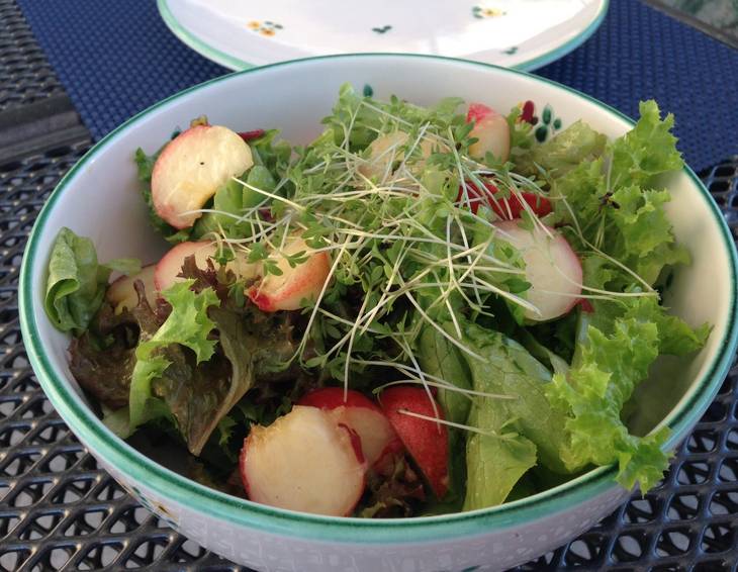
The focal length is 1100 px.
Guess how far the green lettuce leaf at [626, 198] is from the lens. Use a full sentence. The green lettuce leaf at [626, 198] sits 12.5 inches from the camera.
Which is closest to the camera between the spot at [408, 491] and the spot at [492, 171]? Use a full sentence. Between the spot at [492, 171] and the spot at [408, 491], the nearer to the camera turns out to be the spot at [408, 491].
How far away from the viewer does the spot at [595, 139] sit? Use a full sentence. The spot at [595, 139] appears at a camera distance of 13.7 inches.
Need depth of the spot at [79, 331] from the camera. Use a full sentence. The z-distance from the camera to the spot at [79, 331] is 12.1 inches.
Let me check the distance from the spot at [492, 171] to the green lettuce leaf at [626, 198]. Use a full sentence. Taking depth into account, the spot at [492, 171] and the green lettuce leaf at [626, 198] are 1.6 inches apart.
